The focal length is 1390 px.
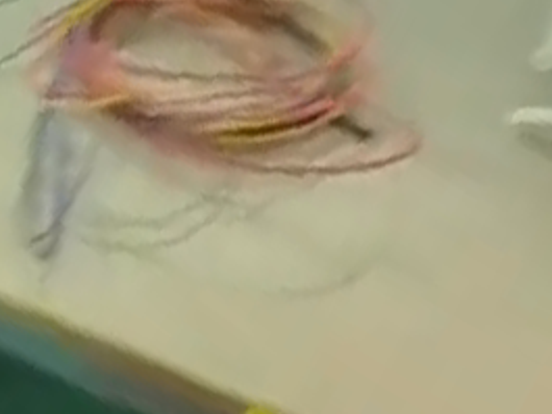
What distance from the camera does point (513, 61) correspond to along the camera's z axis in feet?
2.602

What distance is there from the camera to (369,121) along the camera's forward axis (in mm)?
716

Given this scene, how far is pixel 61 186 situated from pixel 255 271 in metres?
0.114

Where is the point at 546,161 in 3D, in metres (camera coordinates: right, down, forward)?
(0.131, -0.022, 0.702)

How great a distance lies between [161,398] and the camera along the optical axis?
1.981ft

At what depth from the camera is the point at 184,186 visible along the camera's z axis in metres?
0.673

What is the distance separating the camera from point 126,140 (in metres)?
0.696

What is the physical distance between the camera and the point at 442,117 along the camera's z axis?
0.697 m

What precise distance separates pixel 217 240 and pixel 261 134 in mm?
71

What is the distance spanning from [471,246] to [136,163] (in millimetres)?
166

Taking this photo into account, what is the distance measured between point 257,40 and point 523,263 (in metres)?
0.216

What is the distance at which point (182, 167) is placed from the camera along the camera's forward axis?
2.244 ft

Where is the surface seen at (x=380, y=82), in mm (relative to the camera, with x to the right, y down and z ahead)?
(51, -62, 708)

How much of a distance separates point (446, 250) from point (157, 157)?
0.488 feet

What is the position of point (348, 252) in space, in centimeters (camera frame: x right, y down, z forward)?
(3.3, 2.1, 65.4)

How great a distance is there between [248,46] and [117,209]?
15.9cm

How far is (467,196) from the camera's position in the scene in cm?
67.8

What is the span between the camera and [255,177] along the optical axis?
68.3 cm
